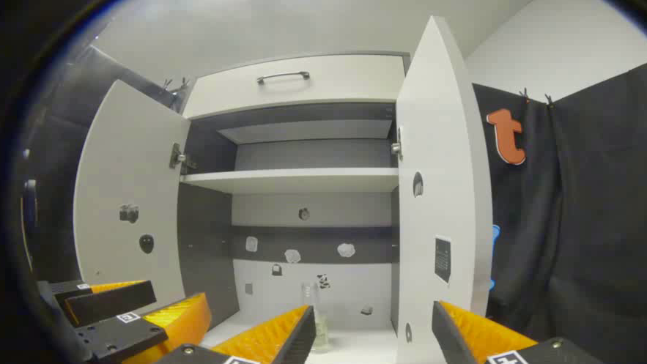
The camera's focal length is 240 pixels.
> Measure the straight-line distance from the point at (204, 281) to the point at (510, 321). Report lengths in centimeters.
118.9 cm.
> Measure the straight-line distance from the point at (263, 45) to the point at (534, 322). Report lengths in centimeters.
262.8 cm.
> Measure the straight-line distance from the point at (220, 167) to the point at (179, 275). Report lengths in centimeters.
36.5 cm.
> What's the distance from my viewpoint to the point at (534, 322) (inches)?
22.1 in.
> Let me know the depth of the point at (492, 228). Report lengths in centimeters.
13.7 cm.
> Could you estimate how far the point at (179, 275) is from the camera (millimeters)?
406 mm.
